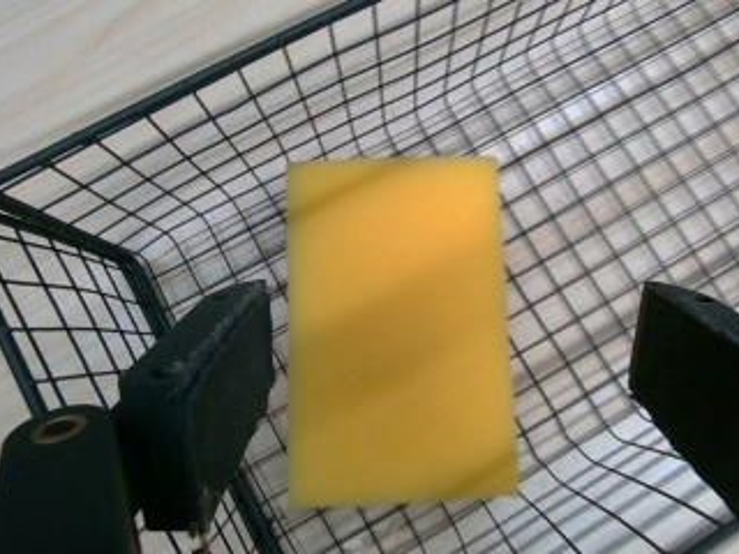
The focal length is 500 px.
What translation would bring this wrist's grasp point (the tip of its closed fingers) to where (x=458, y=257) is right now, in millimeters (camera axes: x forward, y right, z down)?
(41, 9, -14)

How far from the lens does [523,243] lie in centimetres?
19.0

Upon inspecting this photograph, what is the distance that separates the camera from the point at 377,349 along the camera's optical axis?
15.0 cm

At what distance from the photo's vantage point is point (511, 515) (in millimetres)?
175

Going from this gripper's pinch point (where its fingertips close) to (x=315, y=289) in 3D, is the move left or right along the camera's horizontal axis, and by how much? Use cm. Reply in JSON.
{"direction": "left", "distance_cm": 3.5}

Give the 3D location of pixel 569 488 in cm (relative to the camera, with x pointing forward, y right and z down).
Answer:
(17.5, 7.2, 7.6)

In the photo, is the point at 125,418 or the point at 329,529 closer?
the point at 125,418

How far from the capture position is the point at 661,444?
6.90 inches

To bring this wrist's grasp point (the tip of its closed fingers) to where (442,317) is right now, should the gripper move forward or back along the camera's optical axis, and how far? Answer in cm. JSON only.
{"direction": "forward", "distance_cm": 3.8}

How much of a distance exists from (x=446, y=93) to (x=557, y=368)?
0.11 metres

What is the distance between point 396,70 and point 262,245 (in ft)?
0.29

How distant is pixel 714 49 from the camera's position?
19.7 centimetres

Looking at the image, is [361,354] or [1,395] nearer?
[361,354]

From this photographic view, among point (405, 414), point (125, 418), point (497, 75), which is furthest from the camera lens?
point (497, 75)

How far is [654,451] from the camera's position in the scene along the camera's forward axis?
0.17 m

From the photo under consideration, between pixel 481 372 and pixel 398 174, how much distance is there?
6.7 centimetres

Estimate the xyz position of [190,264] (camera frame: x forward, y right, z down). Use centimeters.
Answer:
(19.6, -6.7, -0.5)

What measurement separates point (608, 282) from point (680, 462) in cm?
7.1

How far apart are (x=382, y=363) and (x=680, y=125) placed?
0.511 feet

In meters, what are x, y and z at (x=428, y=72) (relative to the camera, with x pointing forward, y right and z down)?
(0.202, 0.024, -0.083)

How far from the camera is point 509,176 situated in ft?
0.64

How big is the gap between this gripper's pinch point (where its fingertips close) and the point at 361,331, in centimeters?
4.5

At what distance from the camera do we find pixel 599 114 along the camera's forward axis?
195mm

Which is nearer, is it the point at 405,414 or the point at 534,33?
the point at 405,414

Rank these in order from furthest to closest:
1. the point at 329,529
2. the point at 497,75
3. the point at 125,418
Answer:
the point at 497,75 > the point at 329,529 > the point at 125,418

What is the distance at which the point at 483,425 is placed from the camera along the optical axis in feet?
0.47

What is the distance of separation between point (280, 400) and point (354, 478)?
5.3cm
